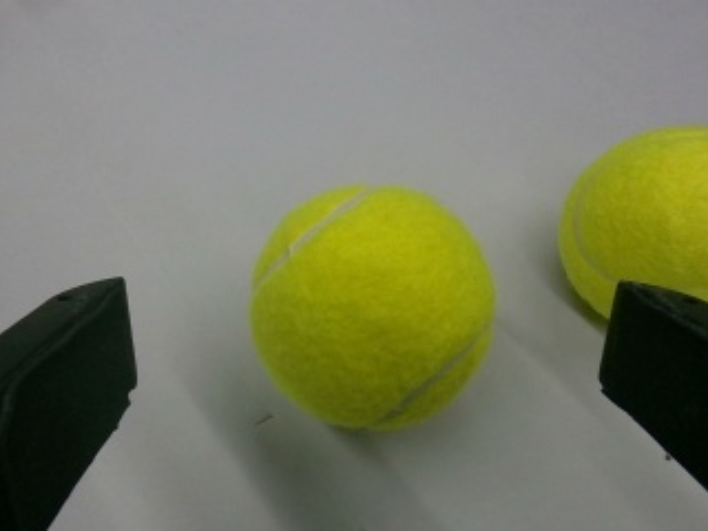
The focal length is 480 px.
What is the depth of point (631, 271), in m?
0.138
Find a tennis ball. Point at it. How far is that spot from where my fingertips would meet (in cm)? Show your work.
Where the fingertips would meet: pixel (362, 293), depth ≈ 11.2 cm
Tennis ball: pixel (372, 306), depth ≈ 10.3 cm
Ahead = object depth − fingertip depth = 10.3 − 11.2 = -0.9 cm
Right of the fingertips ≈ 0.1 cm
Down from the fingertips ≈ 0.2 cm
Straight-line distance = √(ahead² + right² + down²) = √((-0.9)² + 0.1² + 0.2²) = 0.9 cm
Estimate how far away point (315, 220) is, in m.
0.116
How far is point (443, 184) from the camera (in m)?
0.204
